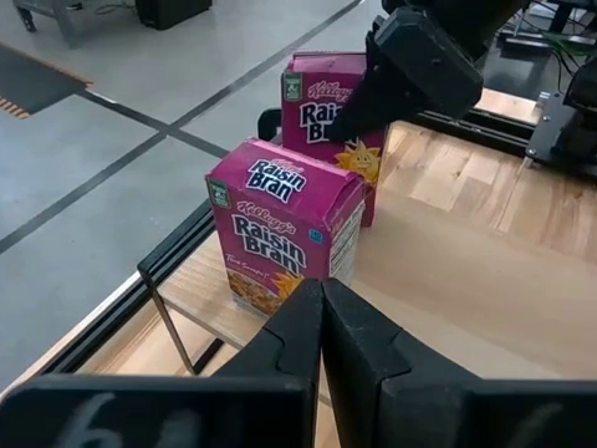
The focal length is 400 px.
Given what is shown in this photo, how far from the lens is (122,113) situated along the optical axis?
2.435 m

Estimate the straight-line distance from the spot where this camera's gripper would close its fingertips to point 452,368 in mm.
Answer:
51

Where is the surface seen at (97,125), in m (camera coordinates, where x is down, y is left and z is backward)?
(-0.586, 1.191, -2.347)

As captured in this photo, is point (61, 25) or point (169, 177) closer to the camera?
point (169, 177)

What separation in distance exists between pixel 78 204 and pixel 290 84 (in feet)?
6.232

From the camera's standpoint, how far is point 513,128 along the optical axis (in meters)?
0.682

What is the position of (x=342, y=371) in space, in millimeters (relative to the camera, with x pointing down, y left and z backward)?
(30, -9, -81)

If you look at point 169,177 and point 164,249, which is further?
point 169,177

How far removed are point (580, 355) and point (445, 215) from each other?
141 millimetres

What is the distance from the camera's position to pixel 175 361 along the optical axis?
0.419 m

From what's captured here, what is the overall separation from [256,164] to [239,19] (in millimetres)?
3677

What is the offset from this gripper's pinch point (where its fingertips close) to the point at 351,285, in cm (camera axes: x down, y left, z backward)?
(2.7, -3.3, -19.6)

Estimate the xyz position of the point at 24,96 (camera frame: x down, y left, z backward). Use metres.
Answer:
(-0.828, 1.782, -2.549)

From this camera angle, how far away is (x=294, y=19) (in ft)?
11.235

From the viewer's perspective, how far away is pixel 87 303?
4.842 feet

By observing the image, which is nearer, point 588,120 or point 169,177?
point 588,120

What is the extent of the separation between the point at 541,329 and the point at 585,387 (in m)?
0.289

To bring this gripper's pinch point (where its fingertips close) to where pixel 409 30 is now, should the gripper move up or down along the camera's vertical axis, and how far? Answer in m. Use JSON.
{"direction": "up", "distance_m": 0.105}

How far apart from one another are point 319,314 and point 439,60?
150 millimetres

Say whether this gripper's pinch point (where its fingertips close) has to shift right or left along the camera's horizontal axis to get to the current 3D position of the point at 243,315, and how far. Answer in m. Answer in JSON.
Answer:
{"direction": "left", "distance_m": 0.047}

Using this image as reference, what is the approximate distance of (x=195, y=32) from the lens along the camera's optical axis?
3.254 metres

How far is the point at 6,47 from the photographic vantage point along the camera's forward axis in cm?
307.3

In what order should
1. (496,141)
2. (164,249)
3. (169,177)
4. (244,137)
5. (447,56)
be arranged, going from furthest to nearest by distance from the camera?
(244,137) > (169,177) > (496,141) > (164,249) > (447,56)

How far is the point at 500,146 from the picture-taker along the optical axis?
2.178 feet

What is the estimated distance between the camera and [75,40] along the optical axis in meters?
3.158

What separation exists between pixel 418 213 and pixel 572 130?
0.395 metres

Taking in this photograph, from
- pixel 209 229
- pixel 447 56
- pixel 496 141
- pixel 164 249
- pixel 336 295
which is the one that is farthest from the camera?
pixel 496 141
